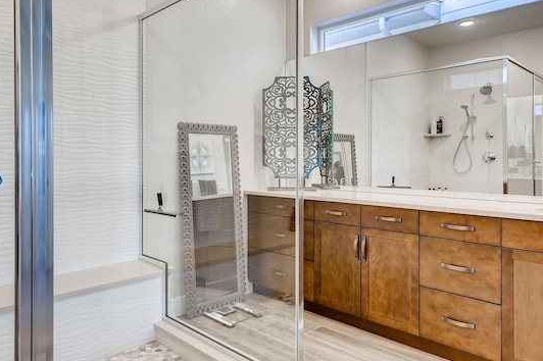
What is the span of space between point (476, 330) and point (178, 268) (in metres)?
1.72

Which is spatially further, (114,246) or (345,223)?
(345,223)

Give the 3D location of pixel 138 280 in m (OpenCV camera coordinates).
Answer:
(-0.77, 0.58, 2.19)

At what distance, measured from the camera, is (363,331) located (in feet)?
8.19

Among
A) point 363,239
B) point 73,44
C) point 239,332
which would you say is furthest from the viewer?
point 363,239

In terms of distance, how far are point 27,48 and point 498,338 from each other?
252cm

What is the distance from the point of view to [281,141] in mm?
2096

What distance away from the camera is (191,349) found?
210cm

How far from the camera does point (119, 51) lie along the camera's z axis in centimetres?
210

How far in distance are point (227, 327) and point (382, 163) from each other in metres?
1.60

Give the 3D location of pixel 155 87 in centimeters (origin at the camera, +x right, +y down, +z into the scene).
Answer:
(-71, -57, 228)

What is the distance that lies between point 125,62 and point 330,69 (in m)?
1.67

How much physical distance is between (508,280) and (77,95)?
7.51ft

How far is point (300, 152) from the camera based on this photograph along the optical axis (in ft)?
5.85

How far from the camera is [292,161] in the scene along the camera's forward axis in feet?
6.18

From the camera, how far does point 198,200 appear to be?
2392 mm

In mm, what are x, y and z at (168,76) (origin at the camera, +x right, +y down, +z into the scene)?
(-635, -643, 2307)

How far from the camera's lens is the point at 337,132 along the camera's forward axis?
3.04 meters

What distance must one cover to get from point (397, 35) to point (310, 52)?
804 mm

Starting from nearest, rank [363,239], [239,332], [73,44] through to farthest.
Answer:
[73,44] → [239,332] → [363,239]

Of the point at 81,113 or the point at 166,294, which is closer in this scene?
the point at 81,113

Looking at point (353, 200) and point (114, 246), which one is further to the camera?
point (353, 200)

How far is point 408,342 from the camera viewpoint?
230 cm
